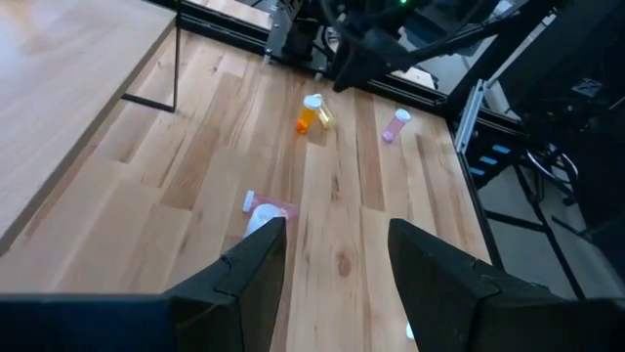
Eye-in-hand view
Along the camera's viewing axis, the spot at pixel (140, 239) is 0.337m out.
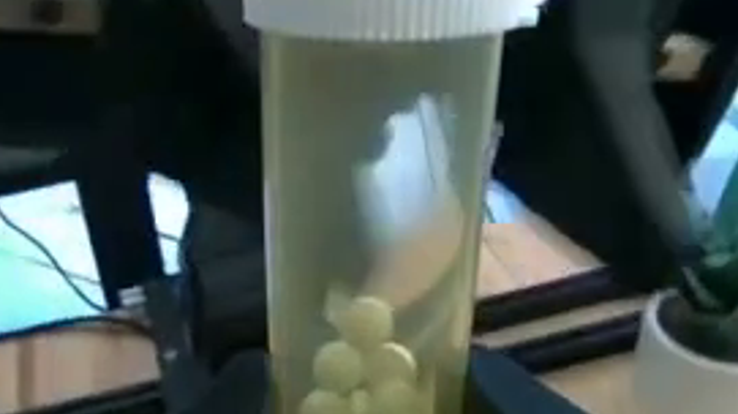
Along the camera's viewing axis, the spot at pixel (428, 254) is 0.096m out.
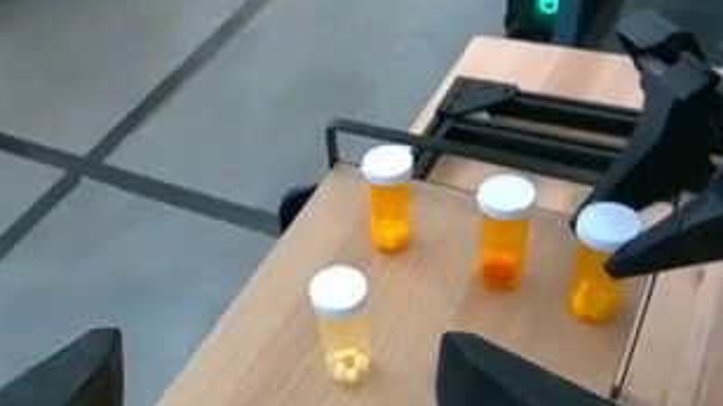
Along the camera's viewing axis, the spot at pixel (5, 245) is 1.909m out.
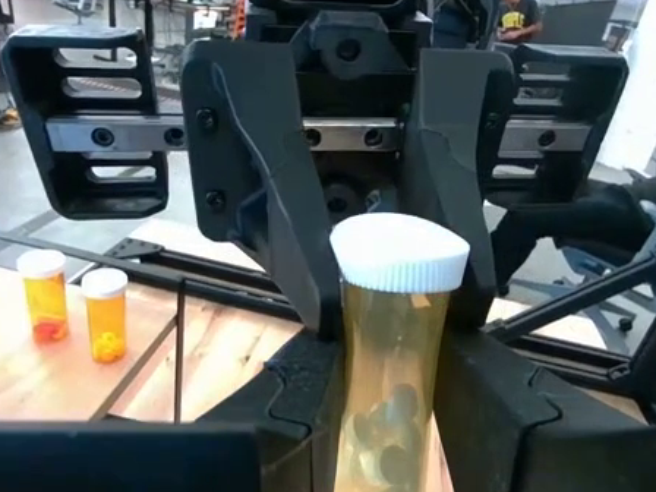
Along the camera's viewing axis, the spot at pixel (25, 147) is 3.206m out.
